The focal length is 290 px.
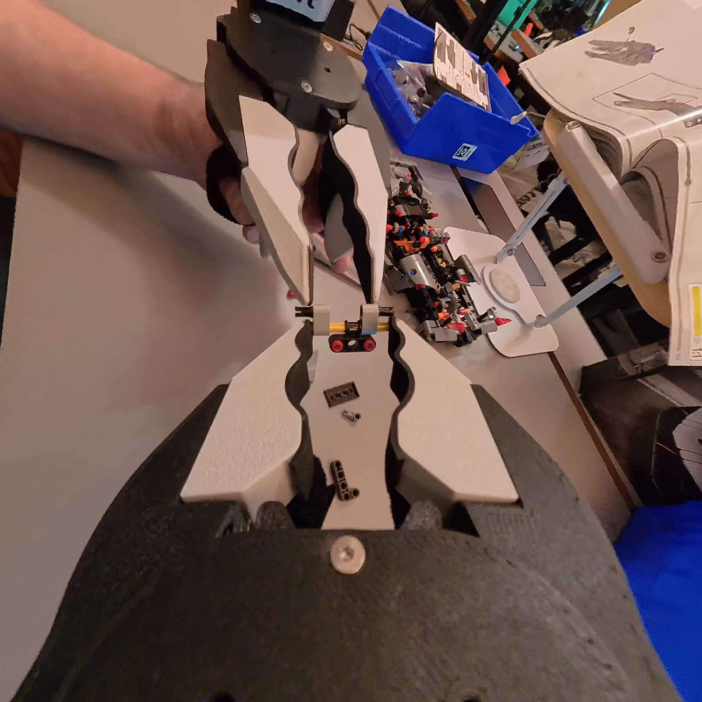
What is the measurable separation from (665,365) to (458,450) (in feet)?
1.528

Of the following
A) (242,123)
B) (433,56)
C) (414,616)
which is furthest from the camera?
(433,56)

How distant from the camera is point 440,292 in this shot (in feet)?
1.186

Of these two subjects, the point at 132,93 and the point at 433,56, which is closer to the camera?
the point at 132,93

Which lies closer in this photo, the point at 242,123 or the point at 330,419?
the point at 242,123

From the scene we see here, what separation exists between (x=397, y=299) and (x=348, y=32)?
2.094ft

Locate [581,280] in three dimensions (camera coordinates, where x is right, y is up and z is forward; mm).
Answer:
(1353, 412, 1731)

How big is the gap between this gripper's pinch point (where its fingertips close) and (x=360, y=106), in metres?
0.130

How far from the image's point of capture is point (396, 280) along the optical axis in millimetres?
336

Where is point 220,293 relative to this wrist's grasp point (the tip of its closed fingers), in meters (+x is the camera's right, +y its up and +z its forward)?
(-0.115, 0.035, 0.105)

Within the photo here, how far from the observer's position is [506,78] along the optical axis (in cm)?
205.8

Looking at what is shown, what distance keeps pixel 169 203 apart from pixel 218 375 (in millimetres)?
173

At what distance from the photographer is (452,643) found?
0.133 ft

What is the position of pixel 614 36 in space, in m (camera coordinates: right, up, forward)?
(0.331, 0.396, 0.371)

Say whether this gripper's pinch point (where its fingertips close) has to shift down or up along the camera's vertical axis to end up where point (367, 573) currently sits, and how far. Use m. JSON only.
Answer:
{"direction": "down", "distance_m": 0.051}

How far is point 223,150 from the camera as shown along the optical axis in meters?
0.163

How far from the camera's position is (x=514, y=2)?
1.986 meters

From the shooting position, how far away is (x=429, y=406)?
0.277 ft

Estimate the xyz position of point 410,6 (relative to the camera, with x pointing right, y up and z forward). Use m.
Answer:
(0.390, 2.258, 1.932)

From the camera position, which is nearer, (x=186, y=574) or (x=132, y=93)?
(x=186, y=574)

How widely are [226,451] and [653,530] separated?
0.486 meters

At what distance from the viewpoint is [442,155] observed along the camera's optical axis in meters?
0.545

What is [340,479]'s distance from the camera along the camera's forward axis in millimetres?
230

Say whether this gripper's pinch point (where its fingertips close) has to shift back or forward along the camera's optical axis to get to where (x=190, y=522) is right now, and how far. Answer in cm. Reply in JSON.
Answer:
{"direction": "back", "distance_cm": 9.5}

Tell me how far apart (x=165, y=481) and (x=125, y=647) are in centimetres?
2.9

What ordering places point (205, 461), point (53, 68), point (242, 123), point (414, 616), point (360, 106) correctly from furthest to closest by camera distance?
1. point (53, 68)
2. point (360, 106)
3. point (242, 123)
4. point (205, 461)
5. point (414, 616)

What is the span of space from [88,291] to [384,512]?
0.923 feet
